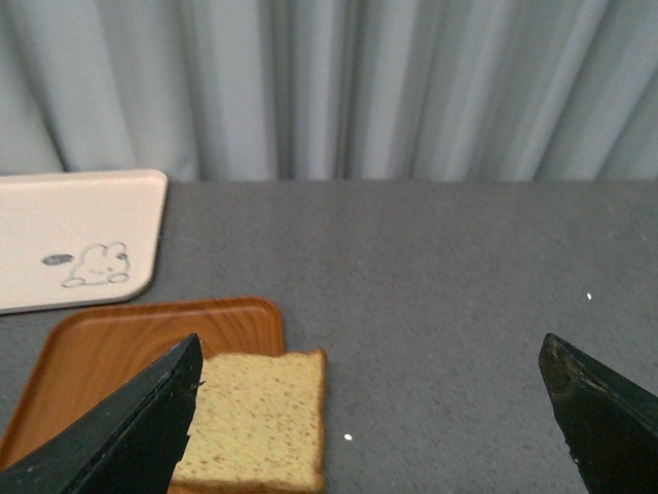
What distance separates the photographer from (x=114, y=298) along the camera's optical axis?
0.427 m

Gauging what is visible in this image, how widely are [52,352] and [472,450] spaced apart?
38.6cm

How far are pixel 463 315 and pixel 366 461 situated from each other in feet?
0.650

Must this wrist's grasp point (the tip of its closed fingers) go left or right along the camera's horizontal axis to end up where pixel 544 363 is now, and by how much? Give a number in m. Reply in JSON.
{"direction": "right", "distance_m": 0.044}

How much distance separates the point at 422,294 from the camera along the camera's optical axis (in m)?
0.473

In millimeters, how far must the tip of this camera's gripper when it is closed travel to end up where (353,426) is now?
281

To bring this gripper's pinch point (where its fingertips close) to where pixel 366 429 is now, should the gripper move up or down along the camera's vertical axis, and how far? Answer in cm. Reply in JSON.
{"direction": "down", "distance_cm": 12.9}

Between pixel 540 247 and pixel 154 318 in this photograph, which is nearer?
pixel 154 318

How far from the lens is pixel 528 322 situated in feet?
1.481

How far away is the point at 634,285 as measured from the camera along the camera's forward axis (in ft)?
1.671

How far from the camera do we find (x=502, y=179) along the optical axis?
725mm

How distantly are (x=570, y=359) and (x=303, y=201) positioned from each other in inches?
21.38

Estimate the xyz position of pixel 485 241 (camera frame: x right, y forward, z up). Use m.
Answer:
(0.215, 0.563, 0.015)

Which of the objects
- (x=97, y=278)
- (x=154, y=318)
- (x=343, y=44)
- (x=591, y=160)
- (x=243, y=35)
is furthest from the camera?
(x=591, y=160)

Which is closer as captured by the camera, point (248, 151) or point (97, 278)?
point (97, 278)

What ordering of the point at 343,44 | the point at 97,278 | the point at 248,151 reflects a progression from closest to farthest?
1. the point at 97,278
2. the point at 343,44
3. the point at 248,151

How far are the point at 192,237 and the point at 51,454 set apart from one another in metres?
0.491

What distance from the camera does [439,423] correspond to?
0.355 metres

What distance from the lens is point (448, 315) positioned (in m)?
0.452

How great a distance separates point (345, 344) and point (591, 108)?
559 millimetres

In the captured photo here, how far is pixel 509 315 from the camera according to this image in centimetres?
45.8

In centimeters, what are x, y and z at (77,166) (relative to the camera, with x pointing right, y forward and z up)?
(-37.6, 60.6, 12.8)

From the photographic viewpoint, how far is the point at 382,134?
63.4cm

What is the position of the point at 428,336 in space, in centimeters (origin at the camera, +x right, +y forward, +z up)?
(10.3, 42.8, -8.8)

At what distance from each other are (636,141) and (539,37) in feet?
0.884

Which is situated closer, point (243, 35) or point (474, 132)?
point (243, 35)

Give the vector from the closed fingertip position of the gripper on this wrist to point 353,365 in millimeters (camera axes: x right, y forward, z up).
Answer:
(15, 295, -87)
